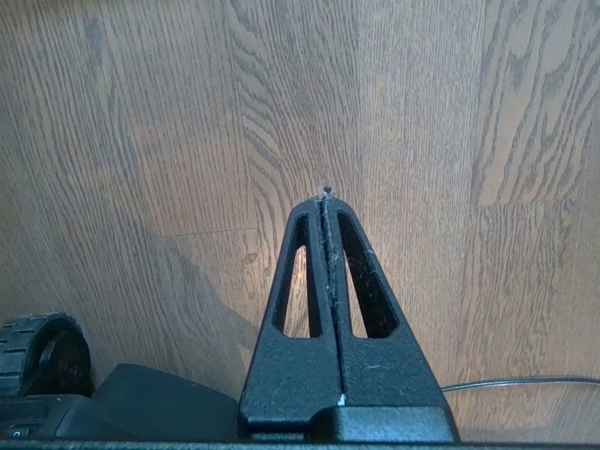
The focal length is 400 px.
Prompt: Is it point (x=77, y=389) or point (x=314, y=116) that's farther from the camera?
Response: Point (x=77, y=389)

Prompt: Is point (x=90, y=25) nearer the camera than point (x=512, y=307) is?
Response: Yes

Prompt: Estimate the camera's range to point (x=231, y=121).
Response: 431 mm

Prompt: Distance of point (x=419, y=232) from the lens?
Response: 481 mm

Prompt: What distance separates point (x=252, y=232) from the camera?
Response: 481 mm

